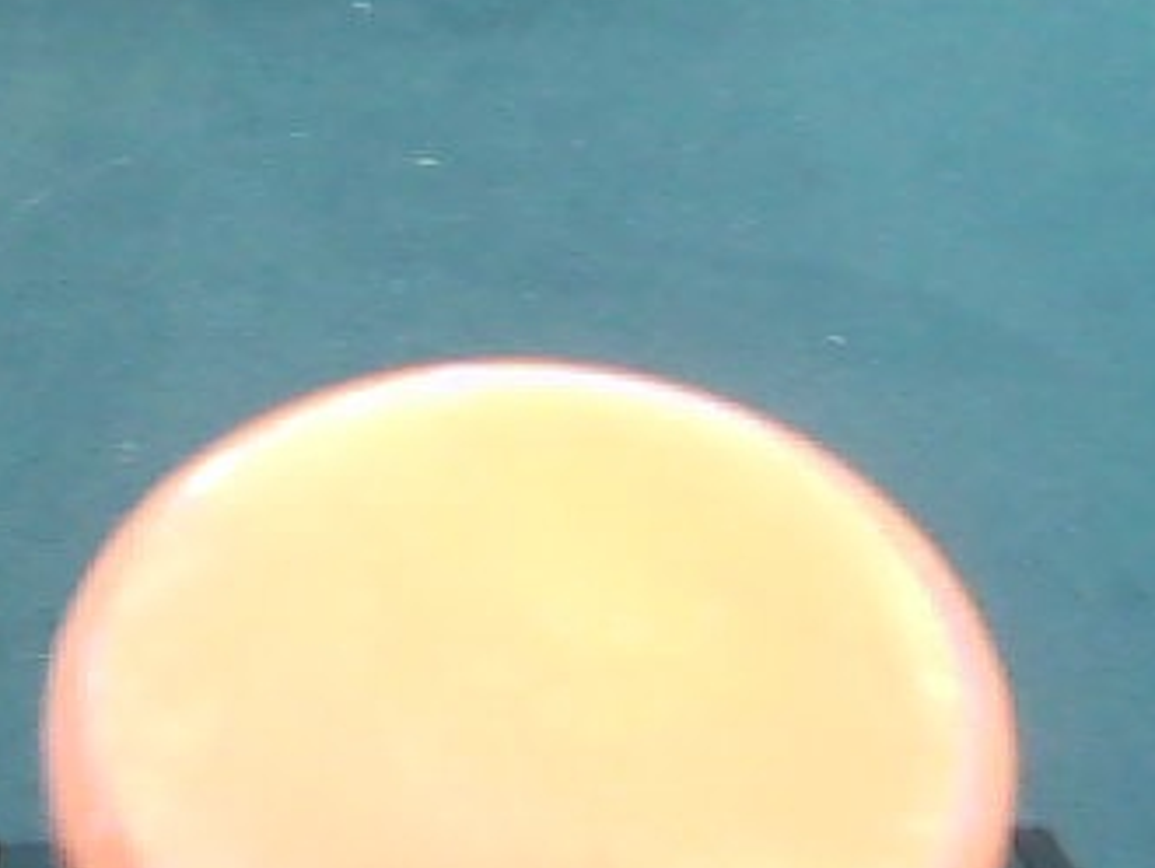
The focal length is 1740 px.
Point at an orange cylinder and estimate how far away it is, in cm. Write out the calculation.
Location: (533, 813)
Opposite edges: (64, 866), (1006, 866)
Size in the image = 1006 - 64 = 942 px
Real size ≈ 4.3 cm
Distance = focal length · real size / size in the image = 1740 · 4.3 / 942 = 7.9 cm
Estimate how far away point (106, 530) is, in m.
0.529
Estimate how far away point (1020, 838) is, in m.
0.104
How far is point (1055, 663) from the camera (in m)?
0.489
